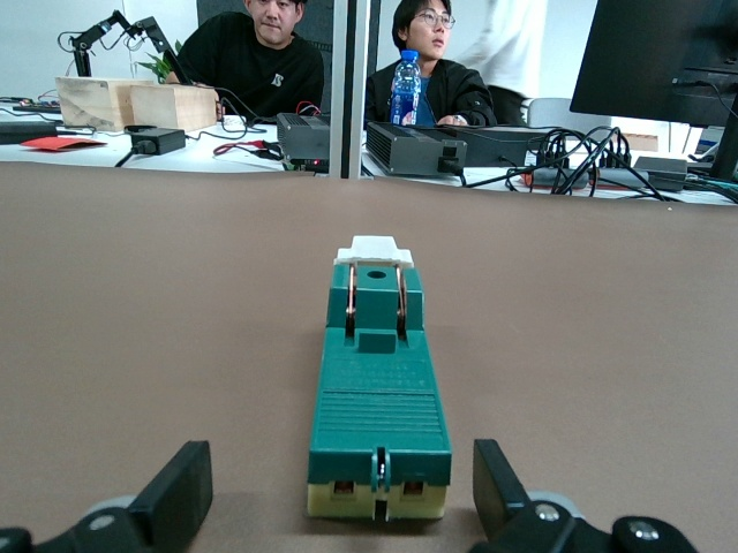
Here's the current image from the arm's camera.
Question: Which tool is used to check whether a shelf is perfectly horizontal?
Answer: A spirit level

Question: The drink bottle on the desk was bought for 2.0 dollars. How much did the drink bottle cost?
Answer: 2.0 dollars

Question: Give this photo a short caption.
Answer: Gripper facing a device in a busy workspace

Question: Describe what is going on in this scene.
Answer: A green device with a white top and a cream base rests on a plain brown surface, between two black gripper fingers. Behind it, two people sit at white desks cluttered with electronics, cables and a water bottle.

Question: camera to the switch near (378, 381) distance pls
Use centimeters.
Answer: 15.5 centimetres.

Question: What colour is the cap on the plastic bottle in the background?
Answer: The bottle's cap is blue.

